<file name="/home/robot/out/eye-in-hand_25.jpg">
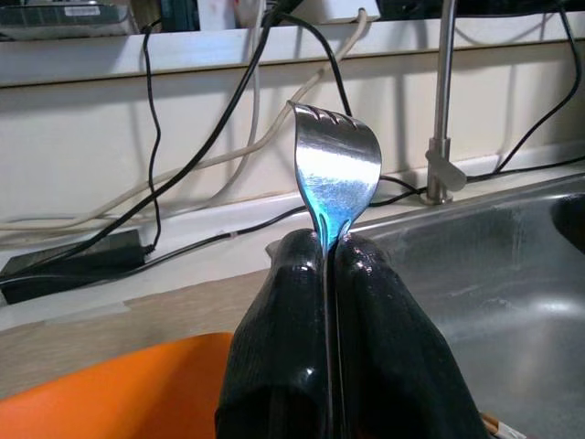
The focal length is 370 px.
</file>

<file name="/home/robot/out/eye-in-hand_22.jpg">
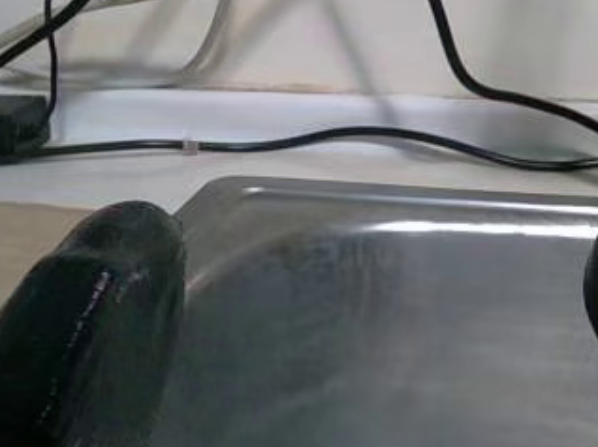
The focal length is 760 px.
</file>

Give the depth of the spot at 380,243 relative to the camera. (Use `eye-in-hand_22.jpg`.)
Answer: 38.9 centimetres
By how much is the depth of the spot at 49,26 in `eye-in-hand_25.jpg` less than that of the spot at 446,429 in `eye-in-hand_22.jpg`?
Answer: 11.2 centimetres
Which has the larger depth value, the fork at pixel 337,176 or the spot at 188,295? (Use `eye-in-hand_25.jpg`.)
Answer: the spot at 188,295
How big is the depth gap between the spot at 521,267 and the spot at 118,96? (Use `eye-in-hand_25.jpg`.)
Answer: 14.5 centimetres
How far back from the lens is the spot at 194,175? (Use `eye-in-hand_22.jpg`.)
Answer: 45.3 centimetres
